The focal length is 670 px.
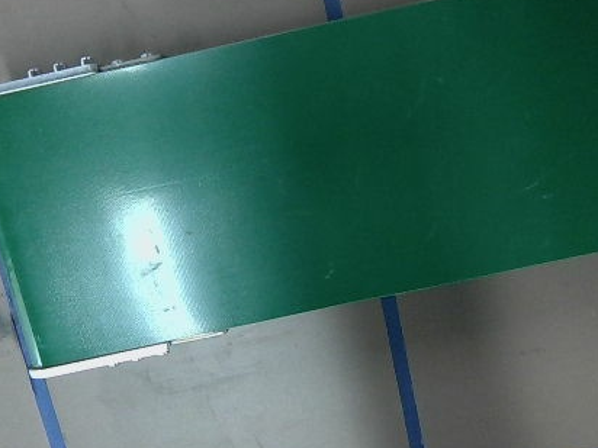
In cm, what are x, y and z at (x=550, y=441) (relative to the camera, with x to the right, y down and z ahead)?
(17.5, 15.2, 46.9)

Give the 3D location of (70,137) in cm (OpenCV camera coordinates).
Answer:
(-12.2, -4.6, 35.6)

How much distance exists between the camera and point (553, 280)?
1.474 ft

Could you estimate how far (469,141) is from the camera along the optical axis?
36.4 cm

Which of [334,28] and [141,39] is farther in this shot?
[141,39]

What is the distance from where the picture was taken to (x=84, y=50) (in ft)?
1.361

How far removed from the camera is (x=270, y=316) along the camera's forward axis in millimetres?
373

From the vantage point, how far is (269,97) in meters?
0.357

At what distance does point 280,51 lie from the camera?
35.3 centimetres

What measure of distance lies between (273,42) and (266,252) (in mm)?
112

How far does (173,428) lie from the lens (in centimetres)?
45.9

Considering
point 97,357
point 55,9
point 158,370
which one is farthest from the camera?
point 158,370

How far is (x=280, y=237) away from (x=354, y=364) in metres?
0.133

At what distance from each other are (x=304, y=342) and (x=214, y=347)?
6.1 cm

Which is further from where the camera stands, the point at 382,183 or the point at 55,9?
the point at 55,9

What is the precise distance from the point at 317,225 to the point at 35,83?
16.6cm

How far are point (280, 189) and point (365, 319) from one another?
0.428ft

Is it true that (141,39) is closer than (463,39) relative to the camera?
No

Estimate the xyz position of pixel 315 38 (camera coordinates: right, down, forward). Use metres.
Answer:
(0.009, -0.097, 0.353)

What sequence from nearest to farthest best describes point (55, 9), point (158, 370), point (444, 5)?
point (444, 5) → point (55, 9) → point (158, 370)

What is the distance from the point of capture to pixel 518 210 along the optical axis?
0.370 meters

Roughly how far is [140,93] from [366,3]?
0.507 feet

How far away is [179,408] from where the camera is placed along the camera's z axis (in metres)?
0.457
